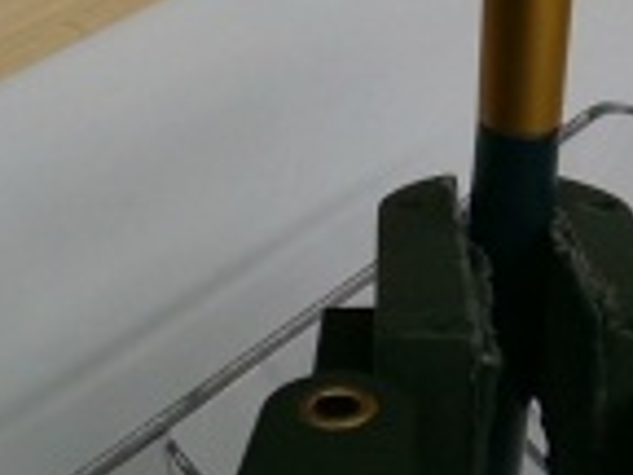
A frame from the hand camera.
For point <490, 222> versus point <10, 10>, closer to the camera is point <490, 222>.
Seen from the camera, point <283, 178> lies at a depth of two hundred fifty millimetres.
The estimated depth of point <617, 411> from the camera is seventy-six millimetres.
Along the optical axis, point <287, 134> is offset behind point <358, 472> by one hundred ninety-one millimetres.
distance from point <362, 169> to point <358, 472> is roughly one hundred ninety millimetres
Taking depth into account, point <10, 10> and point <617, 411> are two hundred sixty-two millimetres apart.
